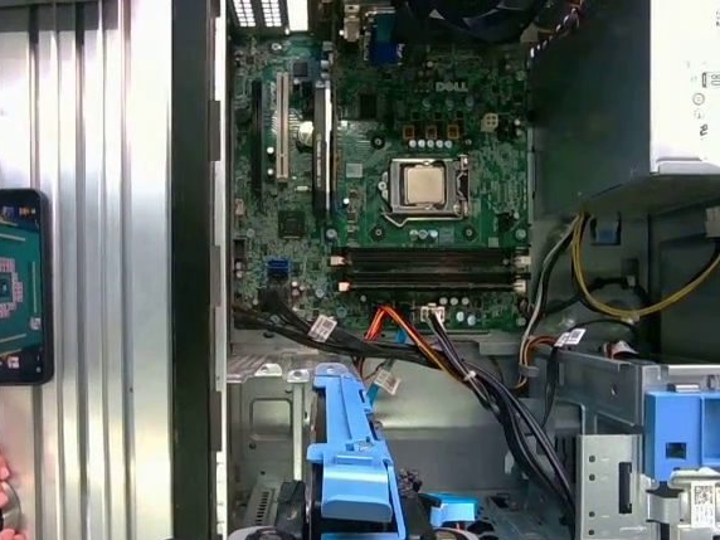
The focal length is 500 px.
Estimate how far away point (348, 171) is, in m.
0.411
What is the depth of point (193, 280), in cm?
25.4
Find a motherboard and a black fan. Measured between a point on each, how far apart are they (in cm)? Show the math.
Motherboard: at (380, 150), depth ~ 41.1 cm
Black fan: at (491, 22), depth ~ 34.4 cm
Gap across the image ~ 9.8 cm
Depth gap = 41.1 - 34.4 = 6.7 cm
Total distance = sqrt(gap across the image**2 + depth gap**2) = sqrt(9.8**2 + 6.7**2) = 11.9 cm
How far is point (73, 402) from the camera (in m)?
0.429
